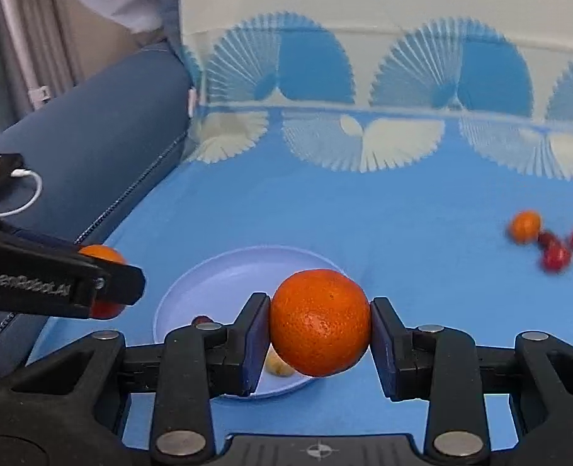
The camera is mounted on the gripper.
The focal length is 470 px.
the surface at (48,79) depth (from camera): 104 cm
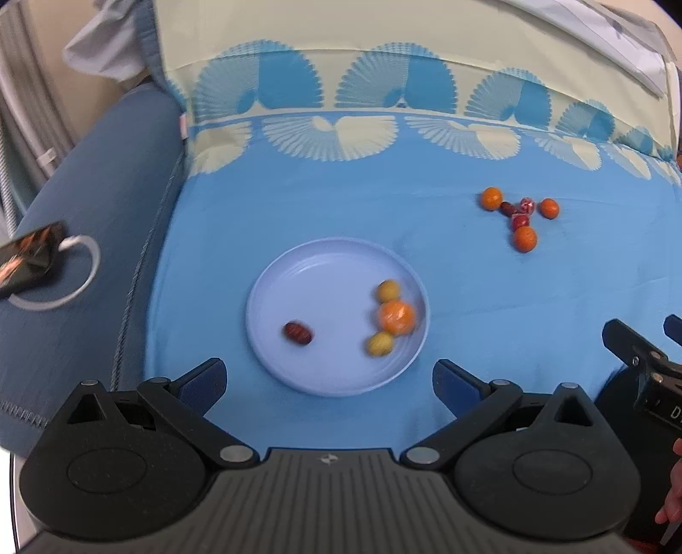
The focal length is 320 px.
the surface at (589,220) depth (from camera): 45 cm
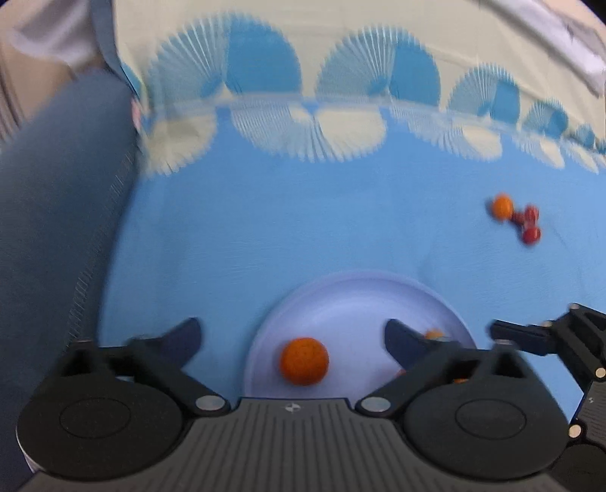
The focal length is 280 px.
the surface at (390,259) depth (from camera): 29 cm
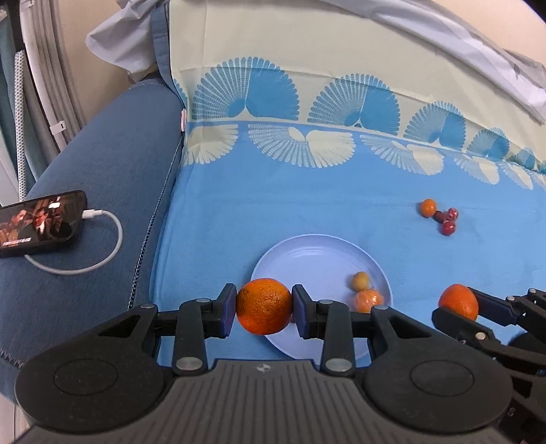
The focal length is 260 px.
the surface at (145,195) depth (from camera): 36 cm
